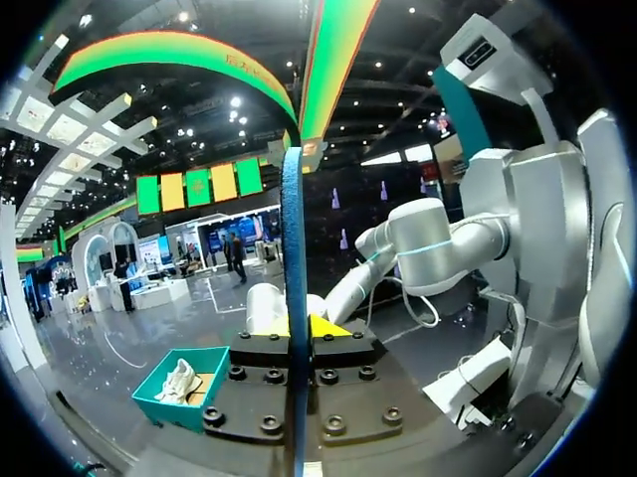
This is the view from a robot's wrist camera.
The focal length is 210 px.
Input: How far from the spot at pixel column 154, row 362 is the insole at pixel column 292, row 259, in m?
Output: 3.1
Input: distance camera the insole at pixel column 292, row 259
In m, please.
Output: 0.1
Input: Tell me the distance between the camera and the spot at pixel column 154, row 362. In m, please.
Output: 1.8
